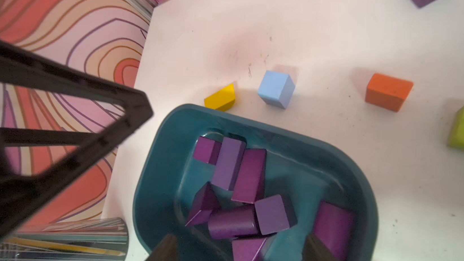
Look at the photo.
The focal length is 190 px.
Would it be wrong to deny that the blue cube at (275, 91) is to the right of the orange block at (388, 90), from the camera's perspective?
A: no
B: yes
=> A
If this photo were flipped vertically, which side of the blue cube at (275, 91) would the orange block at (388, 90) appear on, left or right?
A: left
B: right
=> B
